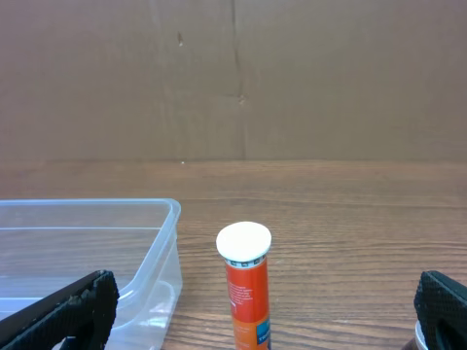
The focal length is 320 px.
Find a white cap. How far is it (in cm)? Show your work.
Position in the image: (243, 238)
Endpoints: (216, 242), (270, 242)
Span in pixels = 270 - 216 = 54 px
Actual span ≈ 3.4 cm
Distance = focal length * actual span / span in pixels = 320 * 3.4 / 54 = 20.1 cm
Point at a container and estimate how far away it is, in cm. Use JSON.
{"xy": [32, 243], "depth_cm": 36.4}
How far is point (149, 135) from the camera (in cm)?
64.1
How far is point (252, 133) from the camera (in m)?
0.62
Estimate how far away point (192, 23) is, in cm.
53.8
